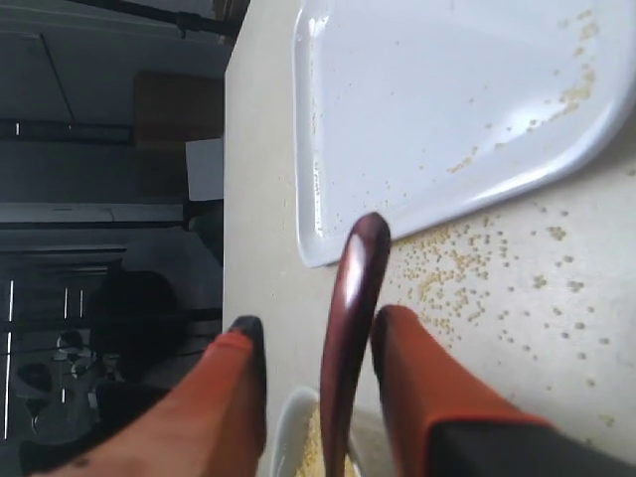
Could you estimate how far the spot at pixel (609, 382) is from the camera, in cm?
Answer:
12.2
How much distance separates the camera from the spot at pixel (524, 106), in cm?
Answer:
15.2
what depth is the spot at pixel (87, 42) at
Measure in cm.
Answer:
151.3
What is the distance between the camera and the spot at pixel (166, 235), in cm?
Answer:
172.0
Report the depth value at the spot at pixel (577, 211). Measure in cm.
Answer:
13.3
